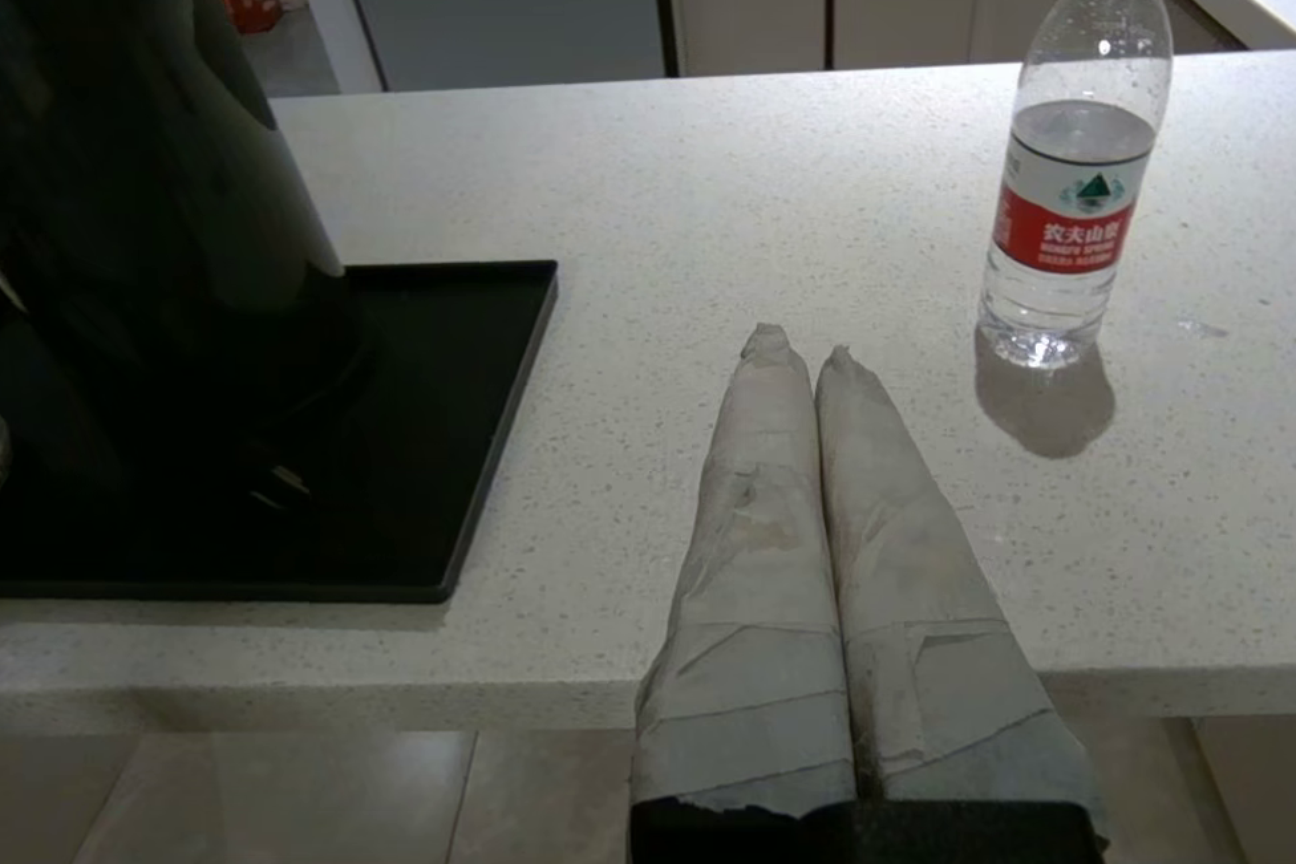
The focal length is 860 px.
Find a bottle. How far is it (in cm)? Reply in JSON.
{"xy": [1097, 65], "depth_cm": 33.7}
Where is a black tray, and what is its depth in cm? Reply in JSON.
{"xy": [64, 540], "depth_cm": 38.7}
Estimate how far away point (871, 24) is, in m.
1.64
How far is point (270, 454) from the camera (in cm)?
42.0
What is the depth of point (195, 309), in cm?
38.0
